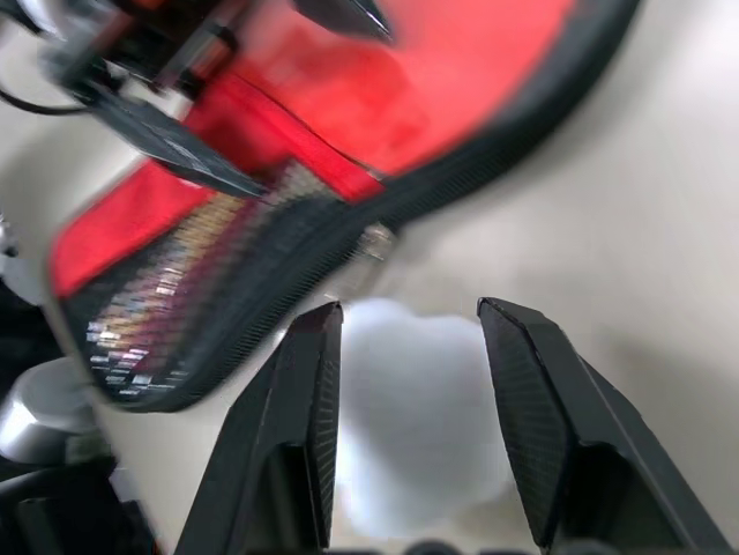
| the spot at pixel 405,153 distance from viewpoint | 14.7 cm. |
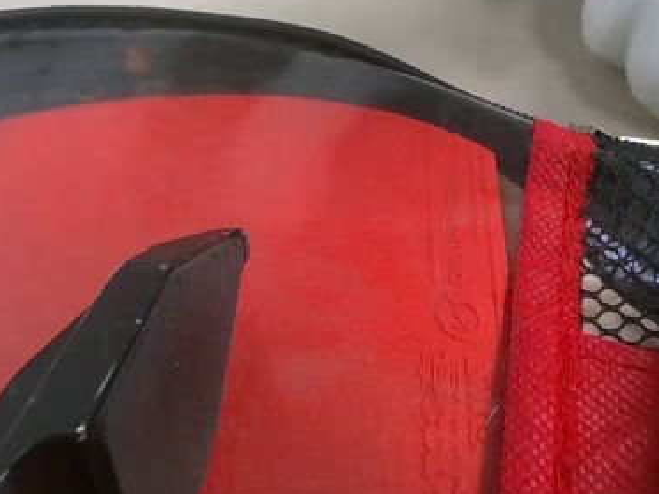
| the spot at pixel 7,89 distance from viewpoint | 15.6 cm. |
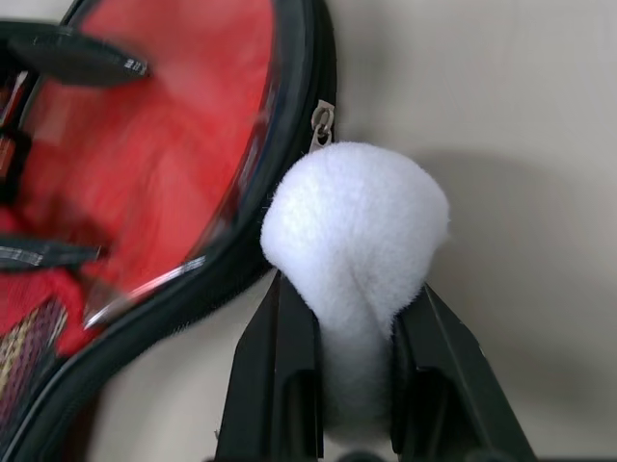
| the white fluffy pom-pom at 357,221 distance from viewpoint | 6.5 cm. |
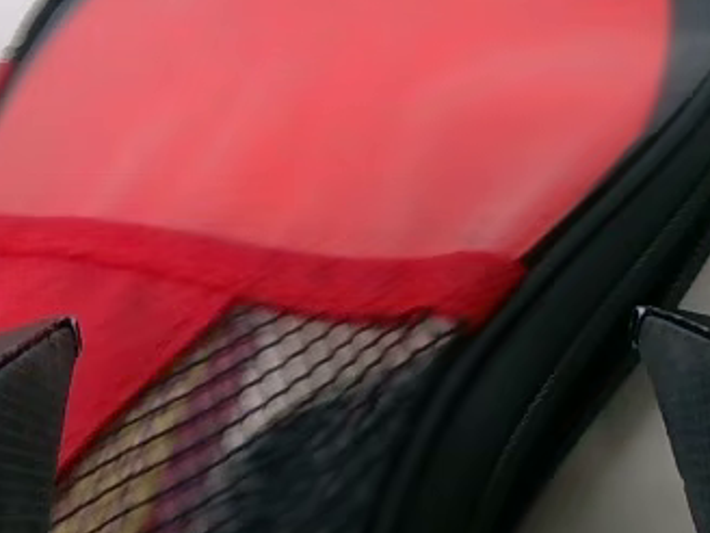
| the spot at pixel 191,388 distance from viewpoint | 12.2 cm. |
